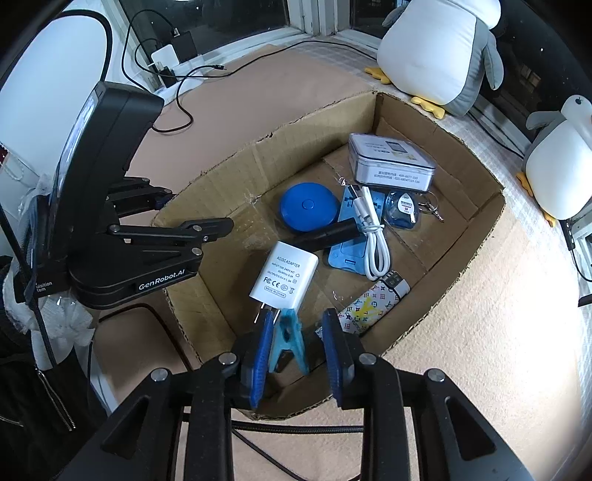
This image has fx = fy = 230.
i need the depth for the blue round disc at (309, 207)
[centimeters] 19.1 cm
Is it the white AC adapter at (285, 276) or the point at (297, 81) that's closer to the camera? the white AC adapter at (285, 276)
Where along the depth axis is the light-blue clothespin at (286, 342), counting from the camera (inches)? 5.7 in
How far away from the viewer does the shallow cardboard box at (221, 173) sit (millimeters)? 167 mm
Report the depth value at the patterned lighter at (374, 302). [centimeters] 16.2 cm
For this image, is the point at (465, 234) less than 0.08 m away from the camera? no
